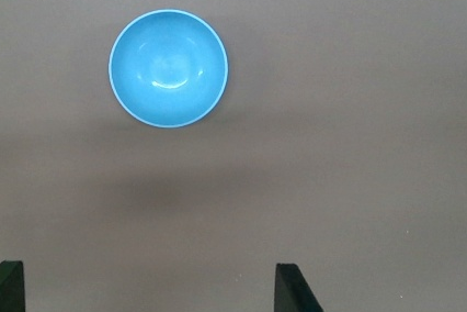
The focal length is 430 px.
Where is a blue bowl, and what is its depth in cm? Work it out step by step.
Pixel: (169, 67)
Edge pixels: (109, 68), (227, 68)
Apparent size = 227 - 109 = 118 px
Real size ≈ 13.6 cm
Depth = focal length * real size / apparent size = 430 * 13.6 / 118 = 49.6 cm
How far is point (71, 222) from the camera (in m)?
0.572
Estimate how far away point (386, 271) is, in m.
0.583
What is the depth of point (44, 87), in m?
0.538
